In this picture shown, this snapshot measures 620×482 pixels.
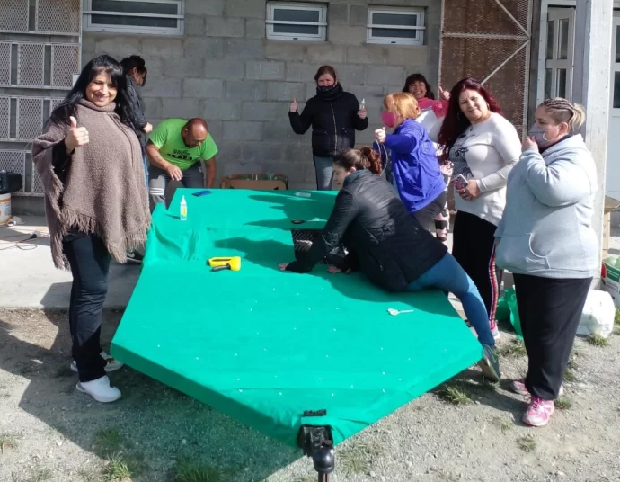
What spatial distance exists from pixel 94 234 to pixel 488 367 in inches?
74.5

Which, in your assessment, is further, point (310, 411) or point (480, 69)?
point (480, 69)

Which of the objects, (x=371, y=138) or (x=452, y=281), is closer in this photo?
(x=452, y=281)

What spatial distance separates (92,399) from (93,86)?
4.52 ft

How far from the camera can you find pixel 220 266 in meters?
3.56

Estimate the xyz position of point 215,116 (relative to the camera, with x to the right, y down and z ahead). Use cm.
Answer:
(-91, -119, 717)

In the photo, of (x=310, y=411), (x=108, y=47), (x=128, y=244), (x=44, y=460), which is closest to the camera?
(x=310, y=411)

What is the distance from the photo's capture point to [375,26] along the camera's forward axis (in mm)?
7221

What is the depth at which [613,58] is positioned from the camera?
24.2ft

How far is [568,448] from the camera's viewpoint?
3.03 meters

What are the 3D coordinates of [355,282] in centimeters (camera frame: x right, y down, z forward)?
(21, 19, 344)

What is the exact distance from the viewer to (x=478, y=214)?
12.3ft

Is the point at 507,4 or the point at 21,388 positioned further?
the point at 507,4

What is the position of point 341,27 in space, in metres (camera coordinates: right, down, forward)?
(0.30, -2.03, 7.15)

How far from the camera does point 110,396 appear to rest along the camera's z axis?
333cm

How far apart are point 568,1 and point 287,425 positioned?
6.29 m

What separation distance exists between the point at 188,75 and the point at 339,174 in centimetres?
392

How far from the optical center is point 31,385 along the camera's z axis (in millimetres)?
3529

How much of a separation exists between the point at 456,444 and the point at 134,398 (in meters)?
1.43

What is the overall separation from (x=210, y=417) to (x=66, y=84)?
491 cm

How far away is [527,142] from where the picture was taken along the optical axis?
3118mm

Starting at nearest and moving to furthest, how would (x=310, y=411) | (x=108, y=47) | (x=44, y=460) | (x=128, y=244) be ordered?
(x=310, y=411) → (x=44, y=460) → (x=128, y=244) → (x=108, y=47)

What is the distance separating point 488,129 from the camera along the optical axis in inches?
147
